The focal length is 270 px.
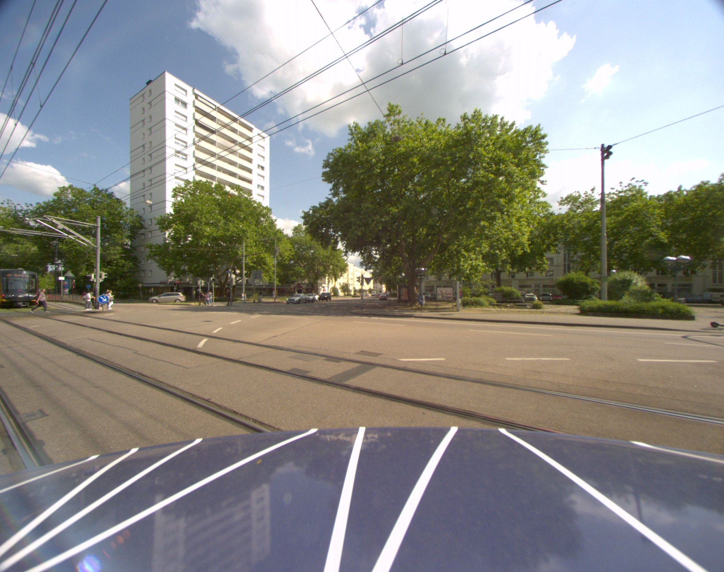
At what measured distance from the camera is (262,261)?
45789 millimetres

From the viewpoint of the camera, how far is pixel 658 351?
8216mm

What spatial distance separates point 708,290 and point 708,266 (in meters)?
4.45

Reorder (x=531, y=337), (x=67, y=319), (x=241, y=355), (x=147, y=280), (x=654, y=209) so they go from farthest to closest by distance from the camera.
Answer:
(x=147, y=280), (x=654, y=209), (x=67, y=319), (x=531, y=337), (x=241, y=355)

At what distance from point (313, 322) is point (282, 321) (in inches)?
70.6

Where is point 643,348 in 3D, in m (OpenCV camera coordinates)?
(9.00, 2.01, 8.66)

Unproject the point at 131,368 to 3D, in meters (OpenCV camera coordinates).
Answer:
(-5.01, 1.80, 5.89)

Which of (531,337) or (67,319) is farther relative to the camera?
(67,319)

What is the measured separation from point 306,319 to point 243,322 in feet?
11.7

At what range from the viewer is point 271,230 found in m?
49.1

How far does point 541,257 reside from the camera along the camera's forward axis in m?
44.0

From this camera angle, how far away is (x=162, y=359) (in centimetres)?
673

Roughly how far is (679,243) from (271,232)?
62.4 metres

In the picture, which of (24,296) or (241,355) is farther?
(24,296)

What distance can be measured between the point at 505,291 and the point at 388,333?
31.0 meters

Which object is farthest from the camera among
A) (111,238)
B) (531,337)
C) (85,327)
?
(111,238)

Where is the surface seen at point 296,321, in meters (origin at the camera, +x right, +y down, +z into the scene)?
(-3.65, 2.01, 15.18)

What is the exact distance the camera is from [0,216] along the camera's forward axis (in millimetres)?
52174

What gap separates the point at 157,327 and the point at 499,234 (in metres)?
24.5

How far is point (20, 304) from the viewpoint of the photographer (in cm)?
2324

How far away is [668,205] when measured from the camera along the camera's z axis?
37.0 meters

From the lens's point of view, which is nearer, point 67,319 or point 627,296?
point 67,319

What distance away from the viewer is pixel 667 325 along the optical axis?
14.4m
